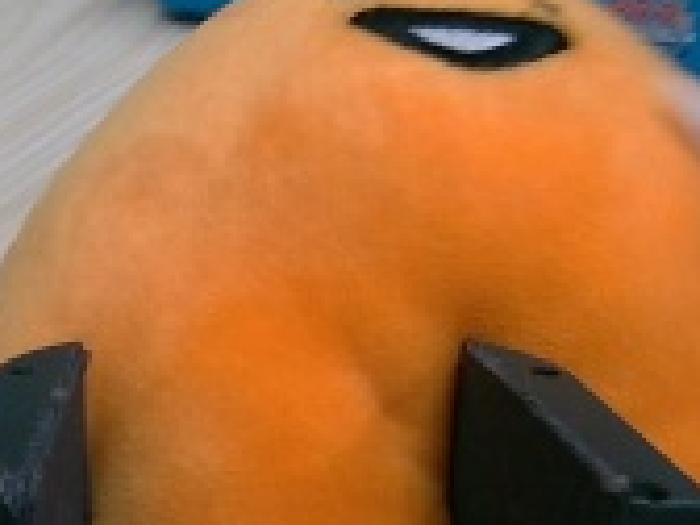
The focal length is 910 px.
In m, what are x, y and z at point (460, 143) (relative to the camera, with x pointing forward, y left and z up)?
(0.099, -0.011, 0.012)

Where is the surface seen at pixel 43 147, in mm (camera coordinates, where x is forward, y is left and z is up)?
(267, 93, 35)

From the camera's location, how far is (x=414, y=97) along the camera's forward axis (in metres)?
0.100

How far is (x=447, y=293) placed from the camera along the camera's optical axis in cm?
9.7

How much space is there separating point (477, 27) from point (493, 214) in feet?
0.081

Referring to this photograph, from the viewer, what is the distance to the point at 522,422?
8.4 cm

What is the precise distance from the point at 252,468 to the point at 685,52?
0.261 meters

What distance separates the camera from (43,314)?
0.097m

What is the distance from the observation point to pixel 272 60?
10.7 cm

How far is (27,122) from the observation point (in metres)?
0.277

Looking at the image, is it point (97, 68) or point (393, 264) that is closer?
point (393, 264)

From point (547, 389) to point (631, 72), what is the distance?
0.042 metres

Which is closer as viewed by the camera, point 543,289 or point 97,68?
point 543,289

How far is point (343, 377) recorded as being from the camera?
0.310 feet

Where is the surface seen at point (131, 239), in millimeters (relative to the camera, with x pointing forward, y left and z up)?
(97, 24, 3)

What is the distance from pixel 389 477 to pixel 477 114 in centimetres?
3.9

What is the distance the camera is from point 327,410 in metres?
0.093

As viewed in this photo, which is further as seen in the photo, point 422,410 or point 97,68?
point 97,68

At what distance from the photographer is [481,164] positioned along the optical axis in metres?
0.098

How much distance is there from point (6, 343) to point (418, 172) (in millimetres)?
50
